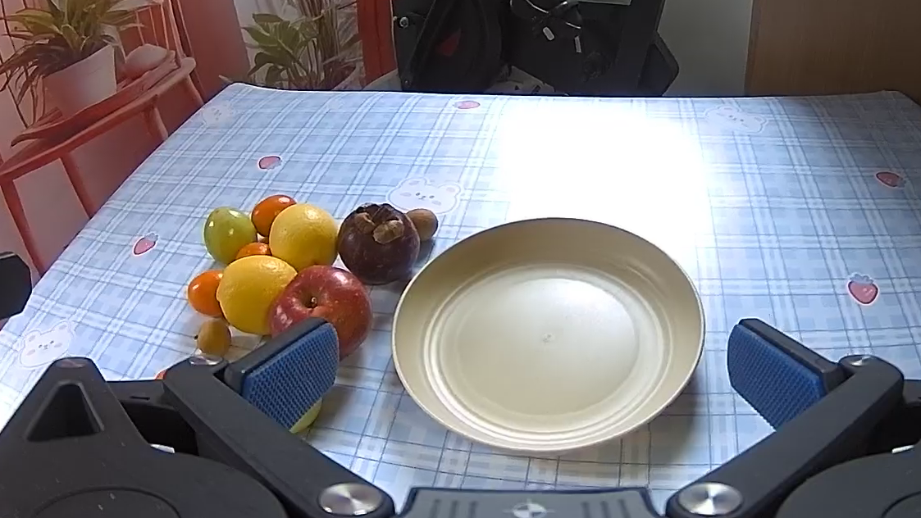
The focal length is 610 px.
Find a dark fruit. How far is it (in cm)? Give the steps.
Position in the image: (376, 237)
Edges: (348, 216), (409, 271)
Apparent span = √((409 − 348)² + (271 − 216)²) = 82 px
Physical span ≈ 5.9 cm
Depth = focal length × physical span / apparent span = 610 × 5.9 / 82 = 43.9 cm
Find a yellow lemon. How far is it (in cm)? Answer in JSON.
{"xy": [253, 281], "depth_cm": 38.6}
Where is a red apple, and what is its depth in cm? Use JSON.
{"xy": [326, 292], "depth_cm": 36.1}
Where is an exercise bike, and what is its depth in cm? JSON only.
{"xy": [476, 11], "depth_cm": 135.9}
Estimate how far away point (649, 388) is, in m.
0.339
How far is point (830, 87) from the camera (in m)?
0.698
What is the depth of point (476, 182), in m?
0.550
